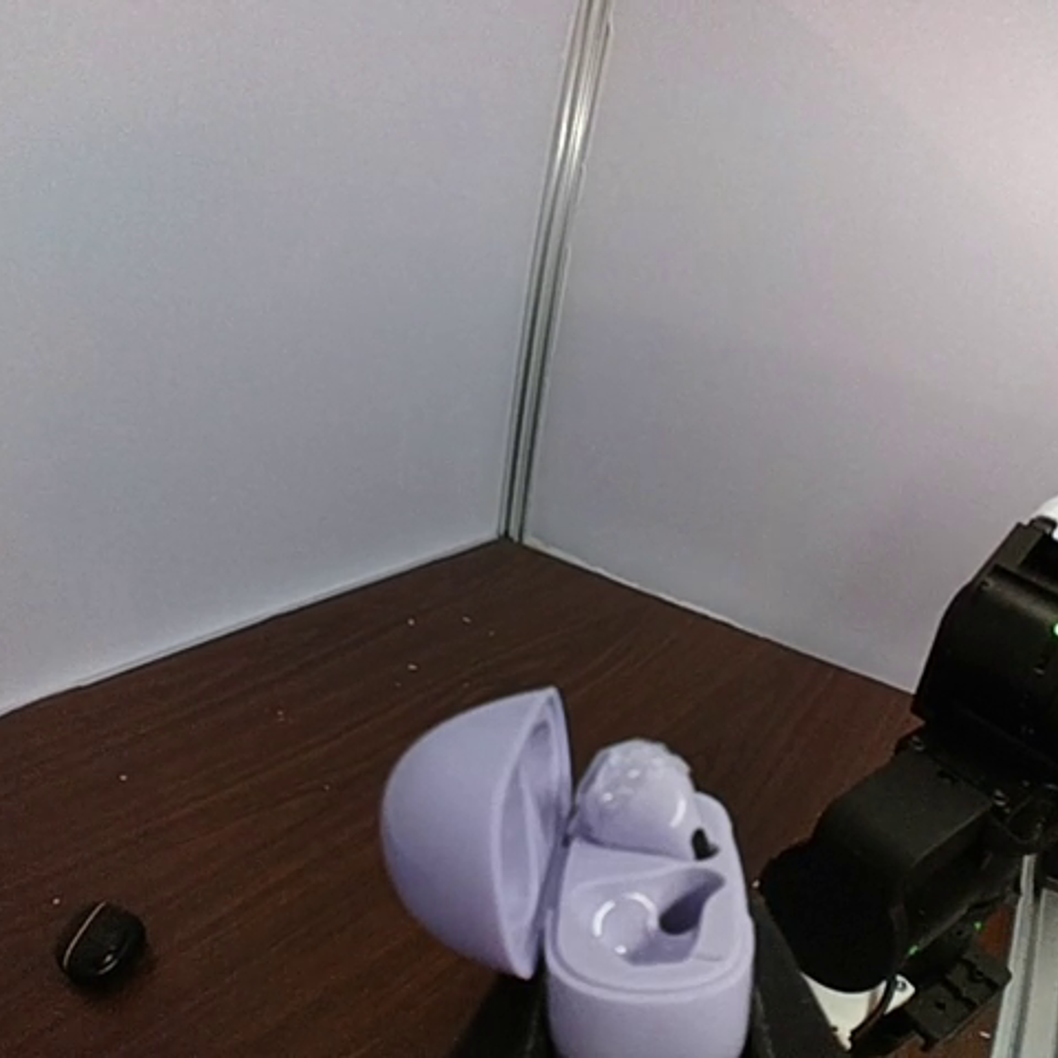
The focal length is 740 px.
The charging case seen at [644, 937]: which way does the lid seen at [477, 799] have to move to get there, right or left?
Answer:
Right.
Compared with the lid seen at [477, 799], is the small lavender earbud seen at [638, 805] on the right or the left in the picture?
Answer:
Right.
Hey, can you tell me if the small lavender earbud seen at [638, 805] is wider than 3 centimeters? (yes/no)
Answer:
No.
